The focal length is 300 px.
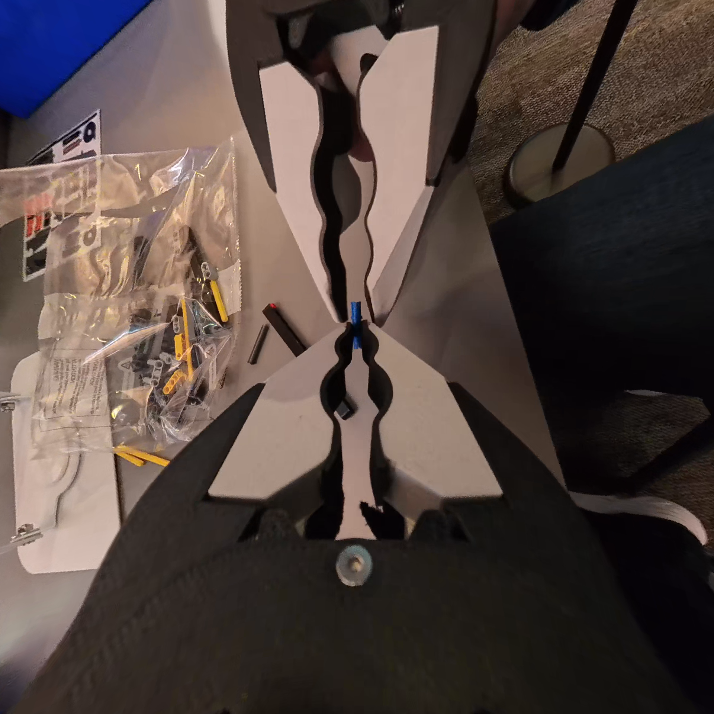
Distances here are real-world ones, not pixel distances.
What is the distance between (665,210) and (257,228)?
0.293 meters

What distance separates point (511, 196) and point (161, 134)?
84.0 centimetres

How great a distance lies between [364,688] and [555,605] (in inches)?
1.17

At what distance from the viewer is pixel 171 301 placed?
261 mm

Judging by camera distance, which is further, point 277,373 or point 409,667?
point 277,373

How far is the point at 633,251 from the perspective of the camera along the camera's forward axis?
217 mm

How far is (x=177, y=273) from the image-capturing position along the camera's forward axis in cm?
26.1

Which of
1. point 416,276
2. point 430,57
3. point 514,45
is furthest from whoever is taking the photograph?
point 514,45

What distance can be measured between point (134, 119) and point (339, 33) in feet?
1.066

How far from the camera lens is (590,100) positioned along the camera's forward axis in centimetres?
57.5

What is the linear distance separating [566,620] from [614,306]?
0.867 ft

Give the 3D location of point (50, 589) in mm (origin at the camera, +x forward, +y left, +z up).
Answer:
(298, 305, -231)

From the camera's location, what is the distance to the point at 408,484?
66 mm

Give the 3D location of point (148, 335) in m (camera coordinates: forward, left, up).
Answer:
(0.237, 0.164, 0.017)

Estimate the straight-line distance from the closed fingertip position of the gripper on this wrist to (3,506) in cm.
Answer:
47.9

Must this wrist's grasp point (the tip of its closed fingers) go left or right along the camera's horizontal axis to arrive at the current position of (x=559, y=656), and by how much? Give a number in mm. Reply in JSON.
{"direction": "right", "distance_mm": 27}

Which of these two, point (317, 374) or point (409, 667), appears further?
point (317, 374)

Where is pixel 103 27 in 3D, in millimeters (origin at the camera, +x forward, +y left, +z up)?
(322, 273, 354)

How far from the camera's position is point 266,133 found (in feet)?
0.393

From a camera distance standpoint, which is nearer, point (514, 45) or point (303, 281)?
point (303, 281)

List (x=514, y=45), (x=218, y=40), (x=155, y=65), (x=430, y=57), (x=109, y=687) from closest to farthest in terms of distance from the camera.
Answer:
1. (x=109, y=687)
2. (x=430, y=57)
3. (x=218, y=40)
4. (x=155, y=65)
5. (x=514, y=45)

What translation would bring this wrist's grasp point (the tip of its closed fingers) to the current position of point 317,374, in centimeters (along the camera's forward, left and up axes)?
(-5.3, 1.3, -2.1)

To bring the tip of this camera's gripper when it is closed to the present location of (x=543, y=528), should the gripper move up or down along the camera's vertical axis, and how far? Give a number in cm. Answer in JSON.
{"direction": "down", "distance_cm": 4.8}

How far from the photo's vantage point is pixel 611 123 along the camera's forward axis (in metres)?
0.753

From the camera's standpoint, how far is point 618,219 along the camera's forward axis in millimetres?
222

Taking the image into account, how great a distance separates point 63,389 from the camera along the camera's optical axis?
0.257 m
